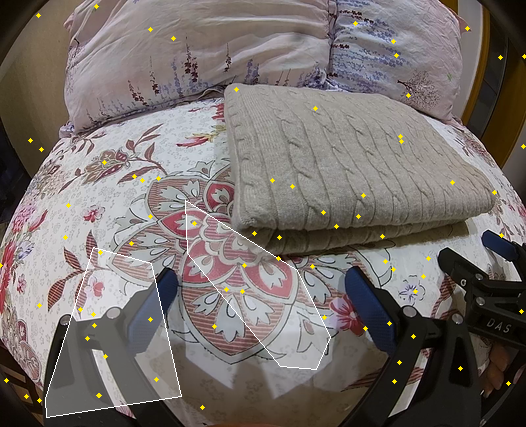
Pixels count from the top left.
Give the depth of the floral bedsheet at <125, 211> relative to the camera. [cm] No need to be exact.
15 cm.
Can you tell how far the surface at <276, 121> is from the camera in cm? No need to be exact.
12 cm.
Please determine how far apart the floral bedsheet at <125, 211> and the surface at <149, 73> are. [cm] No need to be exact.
23 cm.
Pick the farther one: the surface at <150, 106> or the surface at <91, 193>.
The surface at <150, 106>.
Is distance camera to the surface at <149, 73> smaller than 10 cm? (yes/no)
No.
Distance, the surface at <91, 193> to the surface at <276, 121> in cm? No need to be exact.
20 cm.
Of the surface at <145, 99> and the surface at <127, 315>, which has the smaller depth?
The surface at <127, 315>.
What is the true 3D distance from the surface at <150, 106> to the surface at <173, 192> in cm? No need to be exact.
24 cm.
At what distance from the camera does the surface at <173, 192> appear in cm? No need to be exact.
16 cm.
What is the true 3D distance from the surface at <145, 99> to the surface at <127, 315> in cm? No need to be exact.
33 cm.
